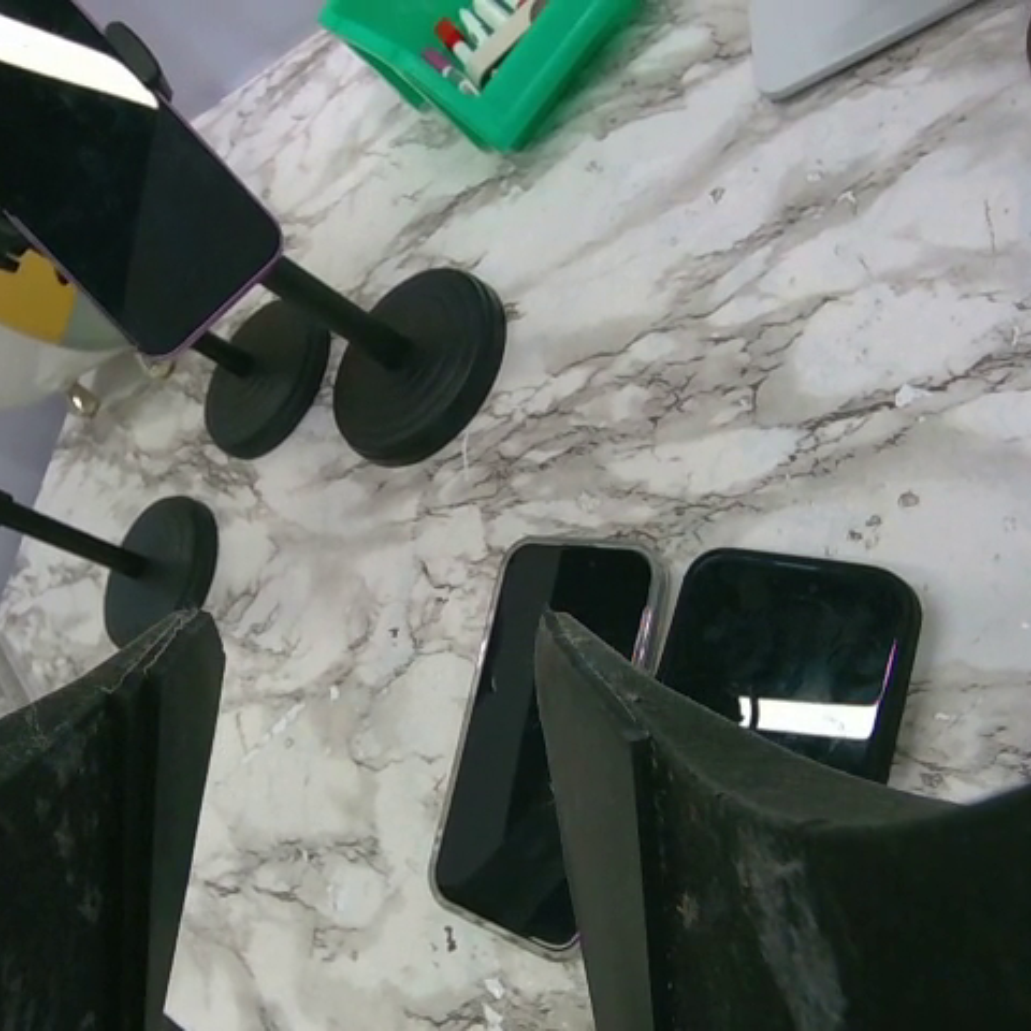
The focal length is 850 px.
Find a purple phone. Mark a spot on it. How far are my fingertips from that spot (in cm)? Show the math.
Where the fingertips would meet: pixel (372, 632), depth ~ 14.9 cm
Purple phone: pixel (86, 160), depth ~ 30.2 cm
Ahead = object depth - fingertip depth = 30.2 - 14.9 = 15.3 cm
Right of the fingertips ~ -11.0 cm
Down from the fingertips ~ -15.0 cm
Distance = sqrt(ahead**2 + right**2 + down**2) = sqrt(15.3**2 + (-11.0)**2 + (-15.0)**2) = 24.1 cm
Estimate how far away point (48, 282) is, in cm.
59.2
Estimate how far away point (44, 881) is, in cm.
7.7
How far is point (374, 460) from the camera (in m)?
0.452
